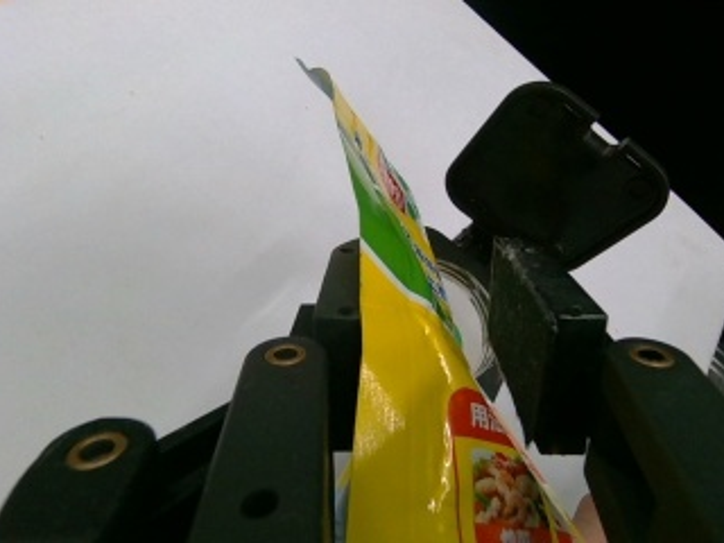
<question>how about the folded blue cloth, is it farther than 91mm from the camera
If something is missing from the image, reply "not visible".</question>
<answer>not visible</answer>
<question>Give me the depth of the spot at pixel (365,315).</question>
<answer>It's about 87mm away.</answer>
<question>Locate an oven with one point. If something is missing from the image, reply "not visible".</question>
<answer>not visible</answer>
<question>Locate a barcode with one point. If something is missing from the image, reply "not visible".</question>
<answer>not visible</answer>
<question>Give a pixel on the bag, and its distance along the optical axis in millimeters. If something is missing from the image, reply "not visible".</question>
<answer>(406,383), 81mm</answer>
